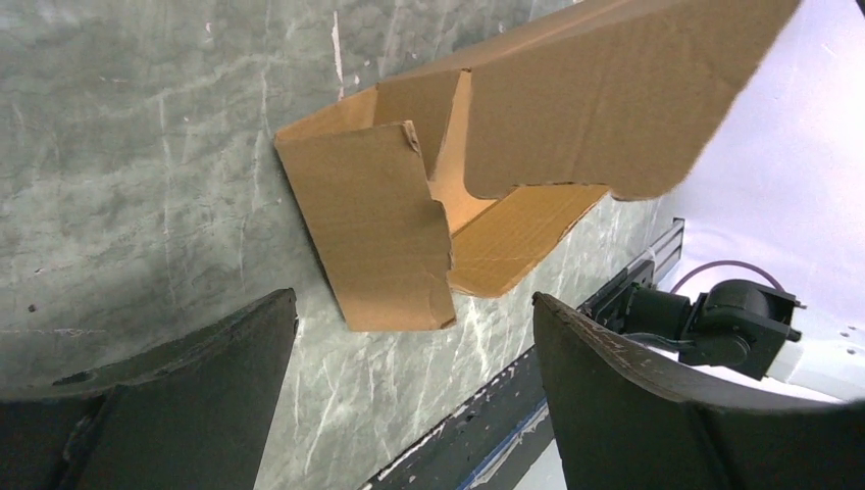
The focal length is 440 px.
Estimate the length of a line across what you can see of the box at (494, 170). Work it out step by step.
Actual size: about 14.0 cm
Endpoints: (315, 243), (758, 65)
Apparent size = sqrt((758 - 315)^2 + (243 - 65)^2) = 477 px
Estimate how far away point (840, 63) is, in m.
0.542
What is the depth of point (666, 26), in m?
0.090
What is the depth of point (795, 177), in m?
0.598
